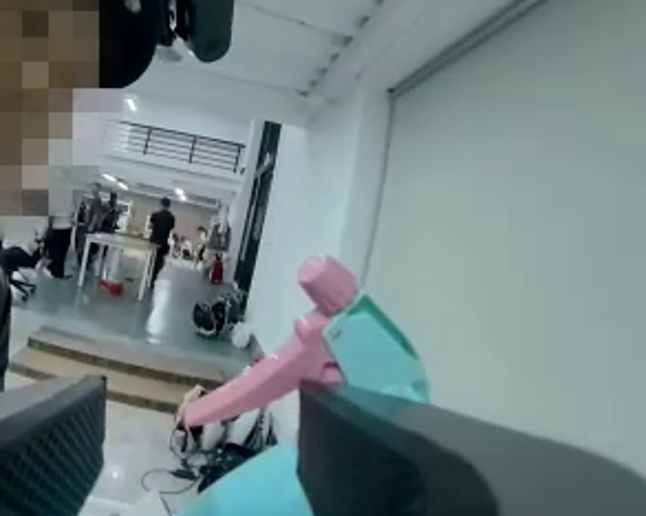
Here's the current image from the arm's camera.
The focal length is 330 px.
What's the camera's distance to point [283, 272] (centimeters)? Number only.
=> 328.1
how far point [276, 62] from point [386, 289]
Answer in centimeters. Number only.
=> 198.3
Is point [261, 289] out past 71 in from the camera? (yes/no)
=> yes
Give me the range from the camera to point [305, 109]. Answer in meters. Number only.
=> 3.208
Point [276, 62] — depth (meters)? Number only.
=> 2.511
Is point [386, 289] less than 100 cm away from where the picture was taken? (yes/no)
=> no
